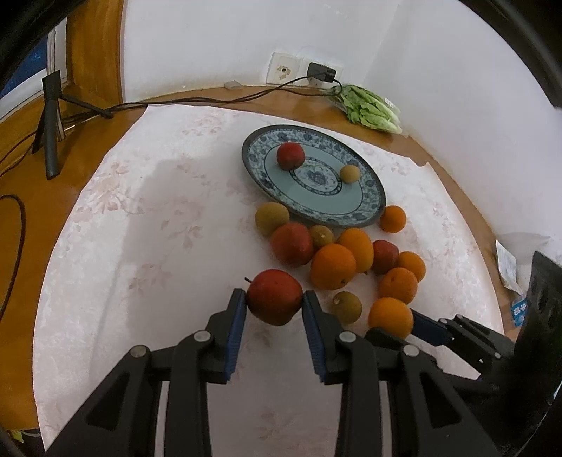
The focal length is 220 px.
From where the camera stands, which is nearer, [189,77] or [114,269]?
[114,269]

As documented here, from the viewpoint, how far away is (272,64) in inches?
15.02

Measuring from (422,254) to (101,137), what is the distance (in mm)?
469

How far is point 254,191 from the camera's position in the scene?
206 mm

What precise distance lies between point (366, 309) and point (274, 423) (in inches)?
4.60

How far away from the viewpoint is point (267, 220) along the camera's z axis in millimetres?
167

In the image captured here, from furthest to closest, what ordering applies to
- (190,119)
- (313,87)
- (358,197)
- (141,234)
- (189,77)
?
(313,87)
(189,77)
(190,119)
(358,197)
(141,234)

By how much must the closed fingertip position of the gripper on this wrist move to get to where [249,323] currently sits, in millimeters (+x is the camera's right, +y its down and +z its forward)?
(-16, 20, 6)

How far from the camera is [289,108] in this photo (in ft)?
1.207

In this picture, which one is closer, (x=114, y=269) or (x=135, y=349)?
(x=135, y=349)

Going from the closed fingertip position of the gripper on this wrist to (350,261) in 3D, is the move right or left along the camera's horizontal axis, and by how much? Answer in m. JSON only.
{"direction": "right", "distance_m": 0.057}

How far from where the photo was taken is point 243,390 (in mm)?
110

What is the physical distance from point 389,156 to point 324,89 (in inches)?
13.62

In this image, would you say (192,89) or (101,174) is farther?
(192,89)

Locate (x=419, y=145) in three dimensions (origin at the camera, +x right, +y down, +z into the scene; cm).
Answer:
(47.7, -31.3, 53.6)

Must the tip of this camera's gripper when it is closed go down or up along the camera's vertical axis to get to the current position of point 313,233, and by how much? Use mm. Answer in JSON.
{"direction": "up", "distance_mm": 41}

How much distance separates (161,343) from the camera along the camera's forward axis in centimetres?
11.3

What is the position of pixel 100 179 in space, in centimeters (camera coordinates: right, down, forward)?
(-17.9, -6.4, 16.6)

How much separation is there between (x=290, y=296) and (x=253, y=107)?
0.352 metres

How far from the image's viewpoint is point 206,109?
287 mm

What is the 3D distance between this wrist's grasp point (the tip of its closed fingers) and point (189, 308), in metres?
0.056

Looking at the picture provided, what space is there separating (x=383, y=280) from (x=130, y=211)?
0.224 m

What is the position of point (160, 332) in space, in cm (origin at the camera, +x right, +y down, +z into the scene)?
(-7.2, 5.9, 11.7)

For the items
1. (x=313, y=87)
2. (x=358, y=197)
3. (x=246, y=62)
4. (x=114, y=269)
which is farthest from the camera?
(x=313, y=87)

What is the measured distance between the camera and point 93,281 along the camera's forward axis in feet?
0.384

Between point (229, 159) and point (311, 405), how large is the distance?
0.789ft

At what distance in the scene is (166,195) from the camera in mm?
177
